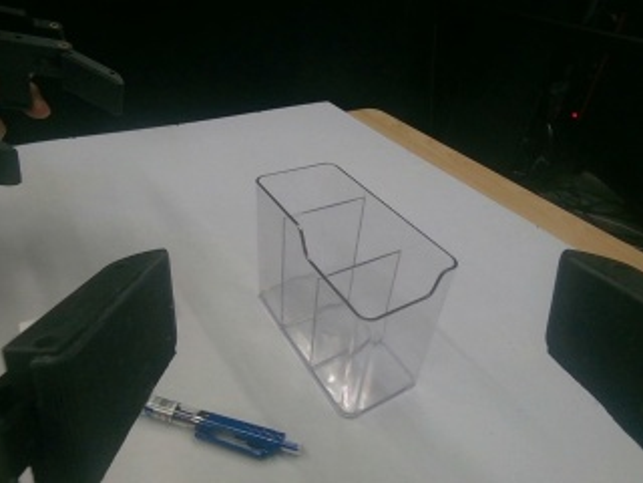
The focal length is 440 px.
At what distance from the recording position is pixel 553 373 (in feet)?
0.98

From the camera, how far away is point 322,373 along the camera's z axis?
26.5cm

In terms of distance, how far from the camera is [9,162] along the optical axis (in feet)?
0.65

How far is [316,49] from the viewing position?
47.65 inches

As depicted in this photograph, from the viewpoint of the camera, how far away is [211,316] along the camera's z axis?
0.32m

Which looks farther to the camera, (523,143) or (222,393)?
(523,143)

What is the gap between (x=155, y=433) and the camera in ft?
0.79

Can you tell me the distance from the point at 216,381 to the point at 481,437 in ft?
0.54

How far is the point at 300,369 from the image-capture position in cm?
28.6

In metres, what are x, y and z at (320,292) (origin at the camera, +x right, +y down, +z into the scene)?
(-0.001, 0.028, 0.238)

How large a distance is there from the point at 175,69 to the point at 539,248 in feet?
2.85

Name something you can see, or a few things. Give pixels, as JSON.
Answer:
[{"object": "box", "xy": [354, 288]}]

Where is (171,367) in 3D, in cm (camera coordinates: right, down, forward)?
(-9.6, 8.1, 27.8)

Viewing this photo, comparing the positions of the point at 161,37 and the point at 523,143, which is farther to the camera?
the point at 523,143

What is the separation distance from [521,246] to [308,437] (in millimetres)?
283

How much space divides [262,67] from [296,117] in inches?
21.88

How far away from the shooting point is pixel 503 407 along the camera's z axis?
0.27 meters

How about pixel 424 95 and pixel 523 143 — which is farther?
pixel 523 143
